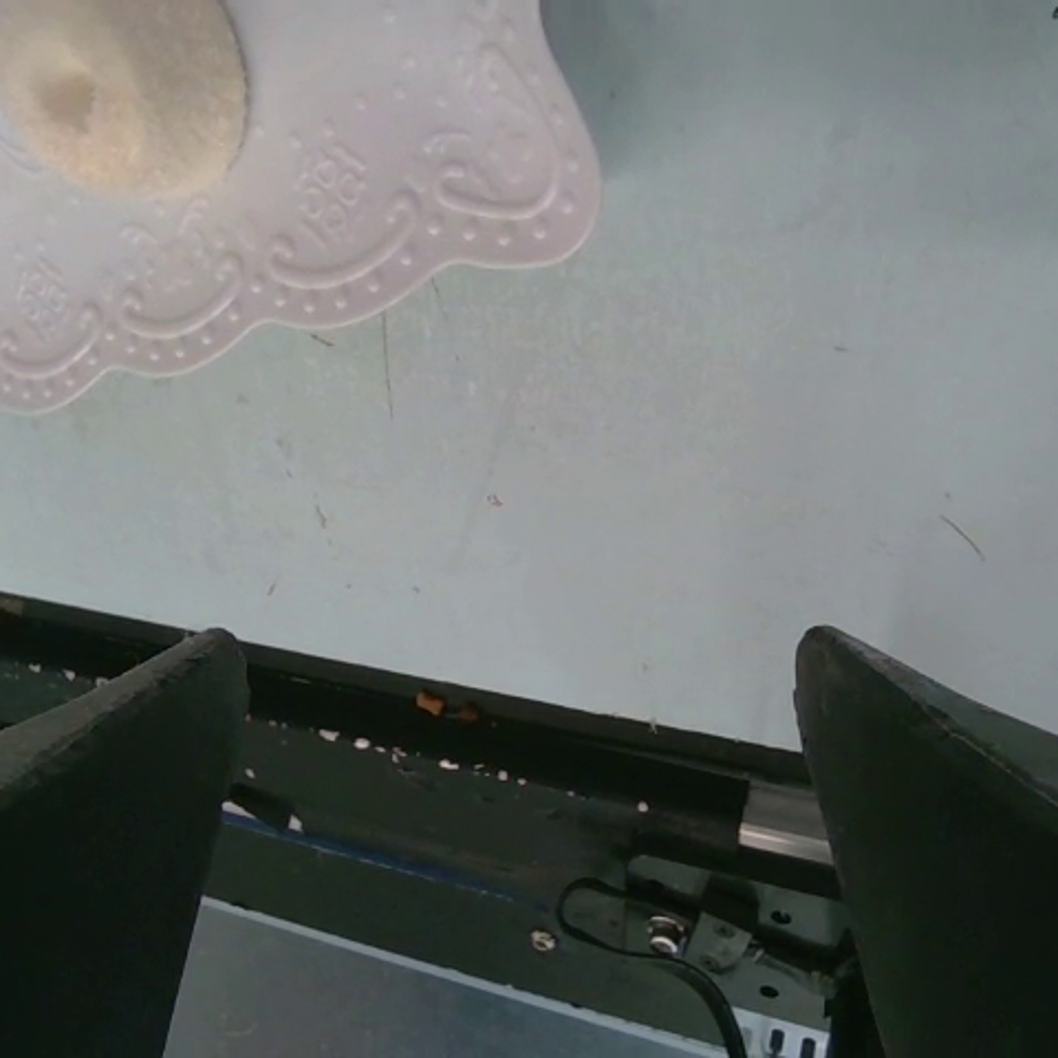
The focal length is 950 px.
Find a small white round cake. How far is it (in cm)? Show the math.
Pixel: (117, 71)
Edge pixels: (1, 98), (245, 98)
Span in the image = 245 - 1 = 244 px
Physical span: about 5.4 cm
Depth = focal length * physical span / span in the image = 950 * 5.4 / 244 = 21.0 cm
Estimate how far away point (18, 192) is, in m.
0.26
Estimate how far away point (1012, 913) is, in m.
0.08
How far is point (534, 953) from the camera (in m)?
0.36
